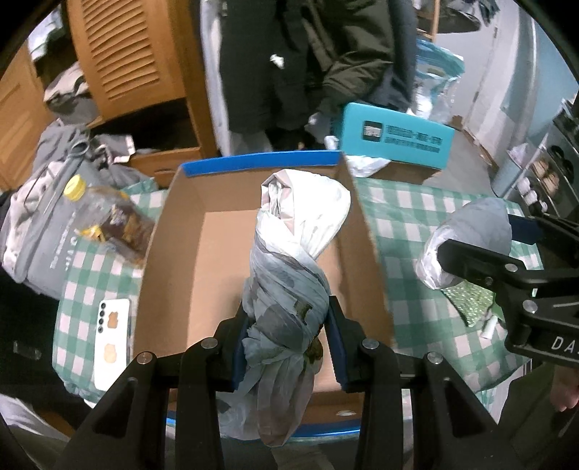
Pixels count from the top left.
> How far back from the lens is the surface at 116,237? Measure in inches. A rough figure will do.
9
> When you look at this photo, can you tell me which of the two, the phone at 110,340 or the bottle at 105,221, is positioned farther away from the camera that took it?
phone
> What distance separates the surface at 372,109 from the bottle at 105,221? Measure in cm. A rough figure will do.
56
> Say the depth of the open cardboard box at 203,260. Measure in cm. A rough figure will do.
32
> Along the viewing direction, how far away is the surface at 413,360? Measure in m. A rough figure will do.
0.07
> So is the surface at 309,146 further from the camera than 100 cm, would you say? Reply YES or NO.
NO.
